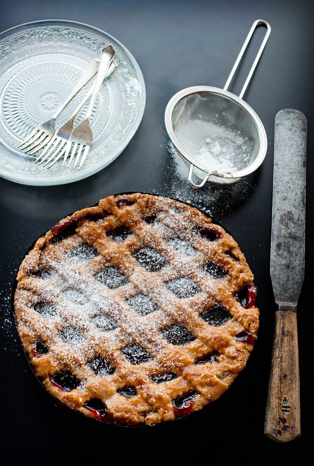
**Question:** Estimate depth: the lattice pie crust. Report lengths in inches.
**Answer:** Approximately 26.3 inches.

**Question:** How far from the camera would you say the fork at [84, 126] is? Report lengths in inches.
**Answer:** Approximately 28.3 inches.

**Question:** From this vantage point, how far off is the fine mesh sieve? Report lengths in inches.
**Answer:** Approximately 29.9 inches.

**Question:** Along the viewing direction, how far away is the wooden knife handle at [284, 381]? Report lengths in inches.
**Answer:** Approximately 25.5 inches.

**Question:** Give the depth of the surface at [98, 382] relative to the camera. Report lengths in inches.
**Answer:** Approximately 24.7 inches.

